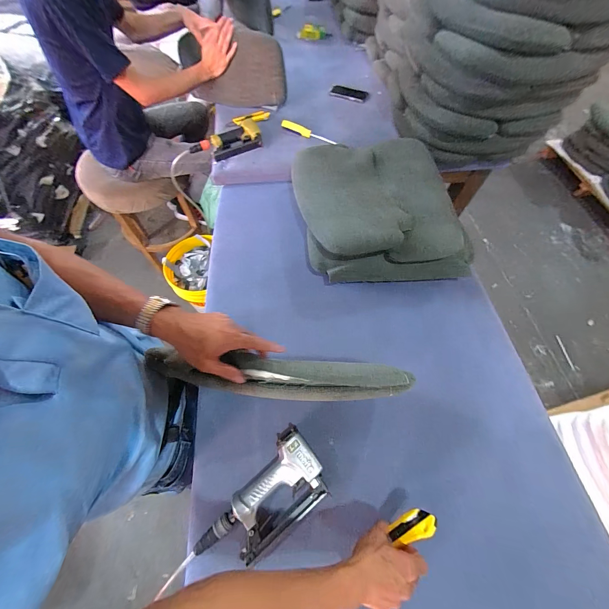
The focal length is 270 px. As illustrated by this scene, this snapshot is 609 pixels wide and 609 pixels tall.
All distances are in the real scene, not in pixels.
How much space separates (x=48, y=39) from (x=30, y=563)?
4.237 feet

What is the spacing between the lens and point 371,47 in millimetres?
1286

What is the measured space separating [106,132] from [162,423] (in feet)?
3.849

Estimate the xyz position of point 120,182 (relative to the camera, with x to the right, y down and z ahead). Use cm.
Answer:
(-79.7, -53.1, 115.9)

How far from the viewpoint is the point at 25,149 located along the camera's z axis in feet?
4.932

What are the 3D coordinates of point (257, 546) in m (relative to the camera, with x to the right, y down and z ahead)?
(-0.082, 0.419, 0.463)

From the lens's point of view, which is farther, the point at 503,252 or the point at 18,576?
the point at 503,252

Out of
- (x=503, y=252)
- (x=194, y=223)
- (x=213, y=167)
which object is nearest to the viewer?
(x=213, y=167)

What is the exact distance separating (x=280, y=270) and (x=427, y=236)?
39.8 centimetres

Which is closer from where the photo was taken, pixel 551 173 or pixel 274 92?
pixel 274 92

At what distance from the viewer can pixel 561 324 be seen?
5.110 ft

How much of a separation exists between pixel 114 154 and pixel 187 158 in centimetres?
29.7

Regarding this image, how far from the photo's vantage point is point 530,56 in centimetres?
63.3

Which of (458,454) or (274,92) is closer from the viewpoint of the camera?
(458,454)

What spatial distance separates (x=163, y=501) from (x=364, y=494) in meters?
1.079

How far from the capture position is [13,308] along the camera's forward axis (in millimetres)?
213

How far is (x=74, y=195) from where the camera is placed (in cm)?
170.9

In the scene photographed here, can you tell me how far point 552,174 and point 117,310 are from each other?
2.881 m

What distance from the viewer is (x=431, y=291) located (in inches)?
28.80

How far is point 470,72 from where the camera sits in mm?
682

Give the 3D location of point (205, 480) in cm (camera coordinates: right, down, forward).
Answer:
(-19.6, 34.9, 52.9)

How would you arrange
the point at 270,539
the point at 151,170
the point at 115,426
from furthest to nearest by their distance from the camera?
1. the point at 151,170
2. the point at 270,539
3. the point at 115,426

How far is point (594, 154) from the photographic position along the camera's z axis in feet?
6.039
